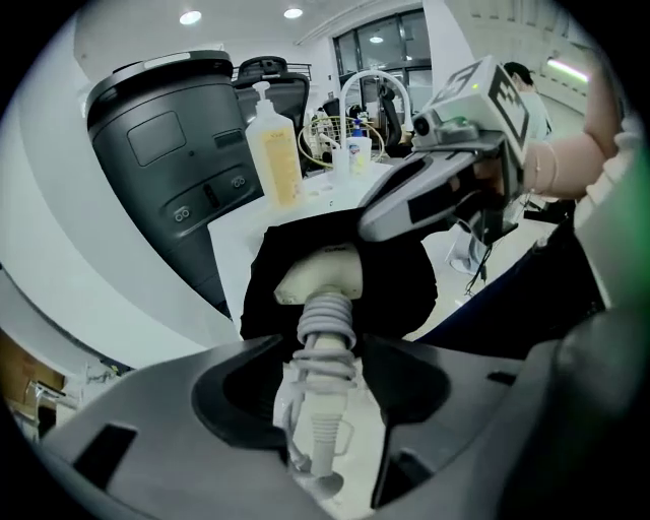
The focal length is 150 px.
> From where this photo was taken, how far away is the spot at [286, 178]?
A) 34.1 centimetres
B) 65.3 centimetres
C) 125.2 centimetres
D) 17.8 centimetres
A) 34.1 centimetres
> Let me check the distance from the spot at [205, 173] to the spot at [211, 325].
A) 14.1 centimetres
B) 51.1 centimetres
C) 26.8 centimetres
B) 51.1 centimetres
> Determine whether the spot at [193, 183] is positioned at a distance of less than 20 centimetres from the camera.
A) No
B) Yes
A) No
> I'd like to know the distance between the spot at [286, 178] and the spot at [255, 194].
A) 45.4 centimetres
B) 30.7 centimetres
B) 30.7 centimetres
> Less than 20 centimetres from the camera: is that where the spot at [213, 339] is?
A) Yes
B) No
B) No
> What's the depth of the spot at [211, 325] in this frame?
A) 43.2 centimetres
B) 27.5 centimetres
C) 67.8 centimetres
A) 43.2 centimetres
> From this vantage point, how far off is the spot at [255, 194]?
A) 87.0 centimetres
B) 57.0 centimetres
B) 57.0 centimetres
